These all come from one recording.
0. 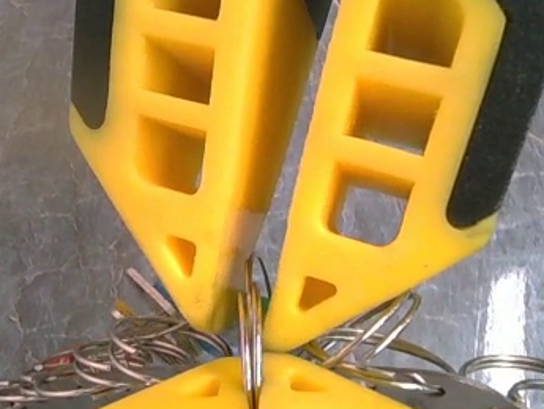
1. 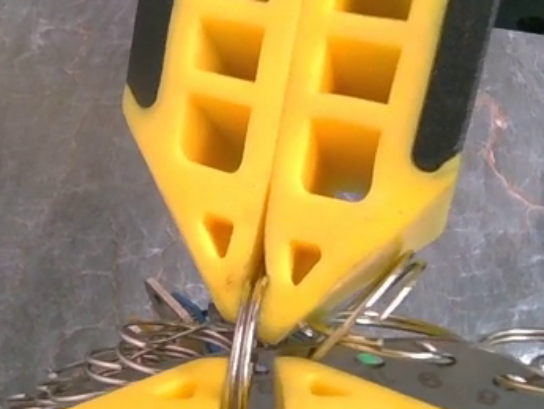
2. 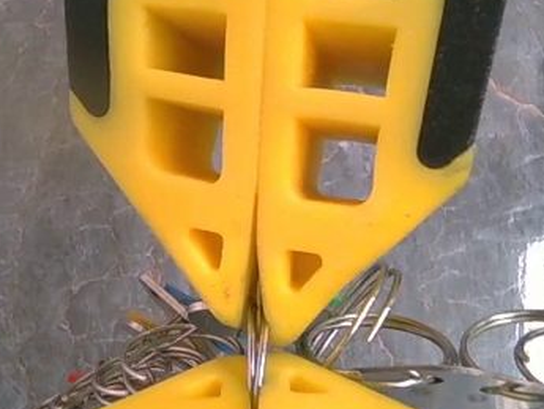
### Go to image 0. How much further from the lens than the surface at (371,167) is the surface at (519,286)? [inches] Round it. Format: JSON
{"value_in": 7}

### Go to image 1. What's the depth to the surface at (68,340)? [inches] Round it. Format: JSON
{"value_in": 10}

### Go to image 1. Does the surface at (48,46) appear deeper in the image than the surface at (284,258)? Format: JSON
{"value": true}

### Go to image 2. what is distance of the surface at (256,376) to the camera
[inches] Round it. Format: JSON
{"value_in": 3}

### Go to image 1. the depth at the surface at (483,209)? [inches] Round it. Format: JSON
{"value_in": 12}

